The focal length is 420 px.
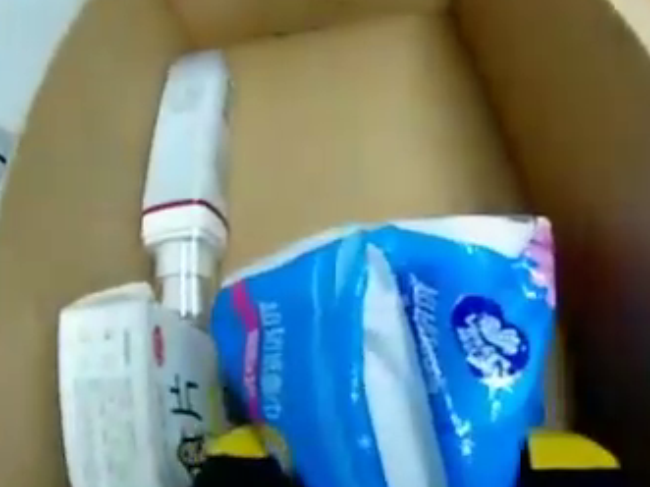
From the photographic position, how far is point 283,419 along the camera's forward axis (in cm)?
8.1

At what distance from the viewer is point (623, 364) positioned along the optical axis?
0.088 m

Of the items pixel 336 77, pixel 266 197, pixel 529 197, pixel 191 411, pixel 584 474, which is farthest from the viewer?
pixel 336 77

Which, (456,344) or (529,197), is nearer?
(456,344)

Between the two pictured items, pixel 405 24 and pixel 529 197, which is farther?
pixel 405 24

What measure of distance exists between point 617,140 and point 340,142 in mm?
112

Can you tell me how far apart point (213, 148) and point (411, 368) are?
0.114 metres

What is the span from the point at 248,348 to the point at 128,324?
29 millimetres

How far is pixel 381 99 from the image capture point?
0.177 m

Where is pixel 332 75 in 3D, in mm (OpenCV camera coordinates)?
(1, -80, 188)

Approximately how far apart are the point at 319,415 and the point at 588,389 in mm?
93

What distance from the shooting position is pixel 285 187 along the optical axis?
0.166m

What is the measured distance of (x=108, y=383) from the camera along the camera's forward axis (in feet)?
0.264

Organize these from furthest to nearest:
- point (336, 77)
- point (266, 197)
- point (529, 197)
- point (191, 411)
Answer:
point (336, 77) → point (266, 197) → point (529, 197) → point (191, 411)

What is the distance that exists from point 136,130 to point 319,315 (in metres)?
0.114

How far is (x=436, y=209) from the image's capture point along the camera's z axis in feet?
0.495

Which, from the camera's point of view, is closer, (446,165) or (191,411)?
(191,411)

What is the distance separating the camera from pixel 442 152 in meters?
0.161

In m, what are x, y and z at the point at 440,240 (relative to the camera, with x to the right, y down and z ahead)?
(0.026, -0.001, 0.089)

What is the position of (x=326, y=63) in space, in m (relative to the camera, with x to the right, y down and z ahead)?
(-0.002, -0.088, 0.192)

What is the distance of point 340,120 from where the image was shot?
0.575ft

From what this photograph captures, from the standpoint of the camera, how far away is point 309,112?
18.0 cm

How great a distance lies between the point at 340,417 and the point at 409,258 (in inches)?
1.42
